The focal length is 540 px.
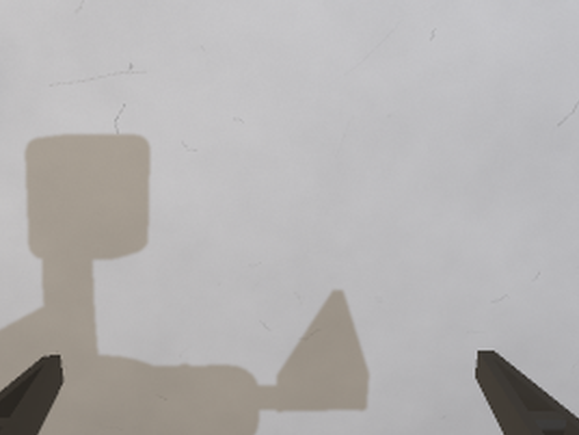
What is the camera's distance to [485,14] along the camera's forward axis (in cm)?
18.7

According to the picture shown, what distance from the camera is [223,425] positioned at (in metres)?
0.262

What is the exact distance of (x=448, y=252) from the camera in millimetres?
228

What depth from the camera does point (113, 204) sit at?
0.693 ft

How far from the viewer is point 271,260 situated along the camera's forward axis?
8.88 inches

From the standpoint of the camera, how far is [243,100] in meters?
0.196

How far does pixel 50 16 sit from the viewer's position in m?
0.179

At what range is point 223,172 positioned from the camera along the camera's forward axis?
0.681 feet
